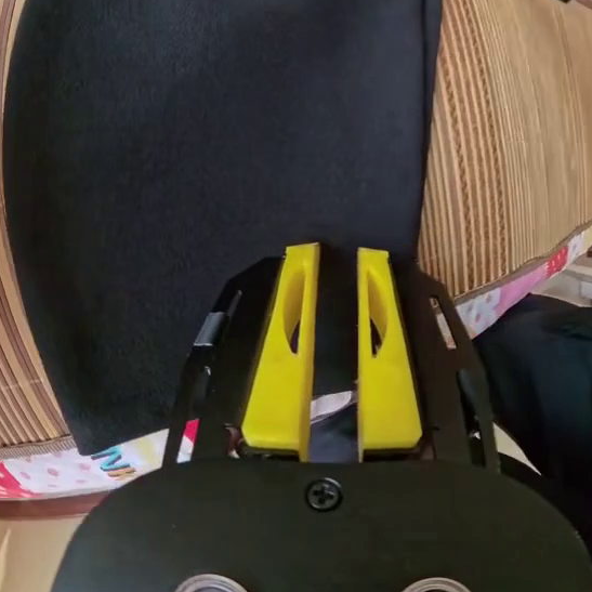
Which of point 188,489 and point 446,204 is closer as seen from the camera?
point 188,489

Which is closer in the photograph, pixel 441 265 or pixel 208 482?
pixel 208 482

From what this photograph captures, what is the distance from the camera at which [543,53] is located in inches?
9.82

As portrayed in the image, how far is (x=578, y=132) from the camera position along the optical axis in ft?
1.070

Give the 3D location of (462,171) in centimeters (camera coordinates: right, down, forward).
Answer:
(15.4, -11.4, 23.6)

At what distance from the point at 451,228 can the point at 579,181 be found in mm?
392

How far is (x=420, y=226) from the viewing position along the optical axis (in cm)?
21.2

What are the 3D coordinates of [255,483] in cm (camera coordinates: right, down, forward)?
(-0.9, 3.6, 5.3)

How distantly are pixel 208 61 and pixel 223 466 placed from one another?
173mm

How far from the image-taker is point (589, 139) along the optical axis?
13.86 inches

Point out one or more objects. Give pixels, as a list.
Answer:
- black pants (225, 87)

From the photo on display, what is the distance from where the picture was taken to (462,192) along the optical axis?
0.241m

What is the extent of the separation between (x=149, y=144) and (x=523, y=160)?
374mm

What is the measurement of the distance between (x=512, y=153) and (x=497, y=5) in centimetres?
20.2

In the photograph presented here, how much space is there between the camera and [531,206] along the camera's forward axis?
286 millimetres

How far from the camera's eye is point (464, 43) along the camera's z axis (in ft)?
0.656

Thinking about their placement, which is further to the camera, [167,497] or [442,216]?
[442,216]

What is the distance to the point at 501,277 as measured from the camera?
11.18 inches
